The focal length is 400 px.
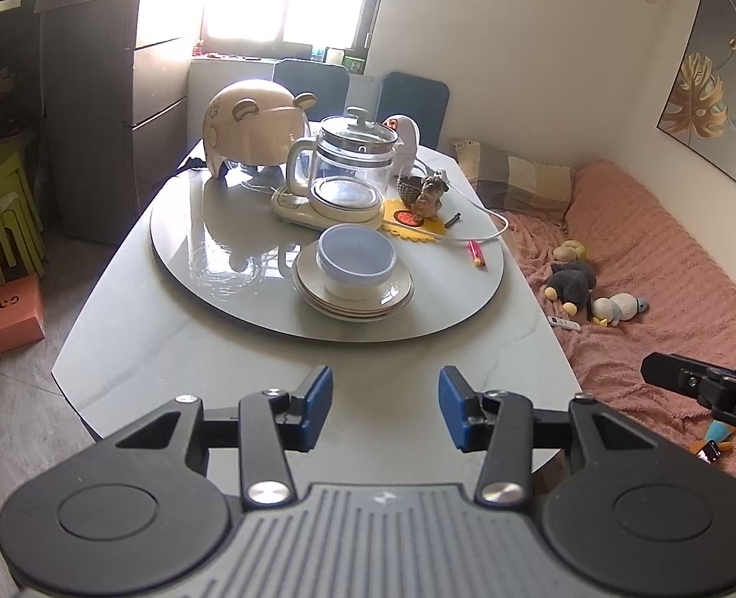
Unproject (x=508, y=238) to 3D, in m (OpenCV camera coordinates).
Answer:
(0.650, -0.279, 1.772)

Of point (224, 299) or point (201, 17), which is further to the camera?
point (201, 17)

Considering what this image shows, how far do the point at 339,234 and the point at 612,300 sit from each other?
1354 millimetres

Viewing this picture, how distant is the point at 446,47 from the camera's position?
1.704 metres

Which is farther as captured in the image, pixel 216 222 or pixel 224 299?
pixel 216 222

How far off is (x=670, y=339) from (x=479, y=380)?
3.942 feet

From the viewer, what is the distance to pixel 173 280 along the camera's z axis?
64.7cm

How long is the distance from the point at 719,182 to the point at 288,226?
6.075 feet

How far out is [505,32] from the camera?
162.8cm

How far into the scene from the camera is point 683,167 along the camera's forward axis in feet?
4.819

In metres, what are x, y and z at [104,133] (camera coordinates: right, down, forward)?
(-1.142, -0.691, 1.343)

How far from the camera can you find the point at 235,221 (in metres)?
0.783

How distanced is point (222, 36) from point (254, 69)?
0.328 meters

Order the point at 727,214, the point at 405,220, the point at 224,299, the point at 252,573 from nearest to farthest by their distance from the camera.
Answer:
1. the point at 252,573
2. the point at 224,299
3. the point at 405,220
4. the point at 727,214

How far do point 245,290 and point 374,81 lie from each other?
5.254 ft

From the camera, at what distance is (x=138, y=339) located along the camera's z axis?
540 mm

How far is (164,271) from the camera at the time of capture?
2.162 ft

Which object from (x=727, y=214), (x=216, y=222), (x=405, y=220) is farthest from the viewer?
(x=727, y=214)

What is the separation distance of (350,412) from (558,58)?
6.929 ft

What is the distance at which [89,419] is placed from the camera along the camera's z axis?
42.3 centimetres

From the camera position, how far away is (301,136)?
0.846m

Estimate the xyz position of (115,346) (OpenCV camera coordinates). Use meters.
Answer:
(-0.382, 0.075, 0.519)

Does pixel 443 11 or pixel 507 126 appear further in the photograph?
pixel 507 126
